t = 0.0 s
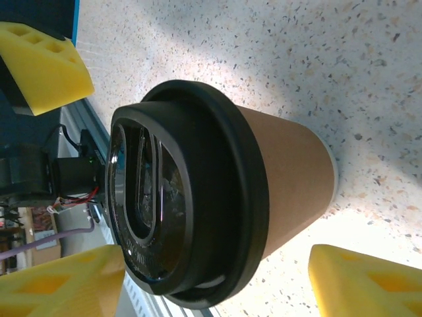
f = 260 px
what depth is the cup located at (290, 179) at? Estimated at 0.099 metres.
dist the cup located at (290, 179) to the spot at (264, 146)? roughly 0.018 metres
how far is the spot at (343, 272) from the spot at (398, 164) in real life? Straight line: 0.079 metres.
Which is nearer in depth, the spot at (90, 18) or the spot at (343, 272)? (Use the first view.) The spot at (343, 272), I think.
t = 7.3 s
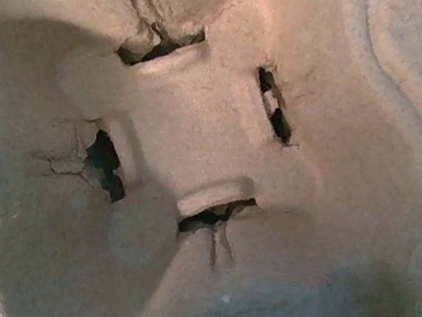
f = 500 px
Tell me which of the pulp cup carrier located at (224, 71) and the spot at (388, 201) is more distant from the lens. The pulp cup carrier located at (224, 71), by depth.
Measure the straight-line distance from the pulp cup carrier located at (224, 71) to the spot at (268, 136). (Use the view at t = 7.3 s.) About 0.021 metres.
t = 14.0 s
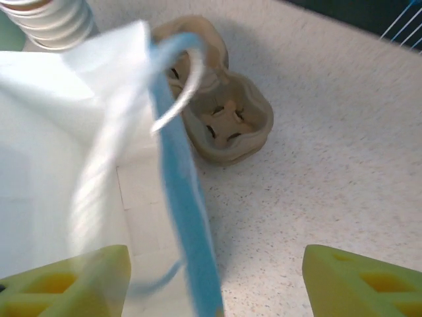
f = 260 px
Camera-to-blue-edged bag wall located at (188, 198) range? 0.150 metres or so.
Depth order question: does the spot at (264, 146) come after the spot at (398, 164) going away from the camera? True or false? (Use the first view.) False
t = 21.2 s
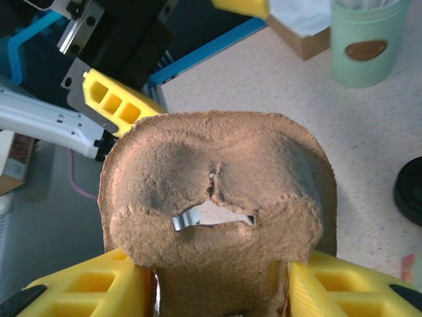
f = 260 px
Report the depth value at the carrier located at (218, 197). It's 0.075 metres away.
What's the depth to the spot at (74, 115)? Maybe 0.420 metres.
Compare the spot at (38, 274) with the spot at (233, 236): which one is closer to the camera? The spot at (233, 236), by the look of it.
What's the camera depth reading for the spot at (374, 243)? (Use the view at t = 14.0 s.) I'd say 0.378 metres.
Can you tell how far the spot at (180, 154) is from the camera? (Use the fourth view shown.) Its depth is about 0.090 metres.
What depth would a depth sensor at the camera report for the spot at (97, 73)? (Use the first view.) Somewhere near 0.433 metres.
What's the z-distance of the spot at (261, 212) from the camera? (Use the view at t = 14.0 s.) Looks like 0.388 metres.
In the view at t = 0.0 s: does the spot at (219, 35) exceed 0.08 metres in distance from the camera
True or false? True
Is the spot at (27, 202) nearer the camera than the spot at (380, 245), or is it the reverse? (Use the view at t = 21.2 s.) It looks like the spot at (380, 245) is nearer.
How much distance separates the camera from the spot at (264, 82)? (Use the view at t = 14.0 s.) 0.443 metres, roughly.
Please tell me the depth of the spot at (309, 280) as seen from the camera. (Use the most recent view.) 0.065 metres from the camera.
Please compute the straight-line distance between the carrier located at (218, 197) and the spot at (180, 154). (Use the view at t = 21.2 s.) About 0.024 metres, straight-line.
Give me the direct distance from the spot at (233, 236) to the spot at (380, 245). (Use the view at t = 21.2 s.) That's roughly 0.374 metres.
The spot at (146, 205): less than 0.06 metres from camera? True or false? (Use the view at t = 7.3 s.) False
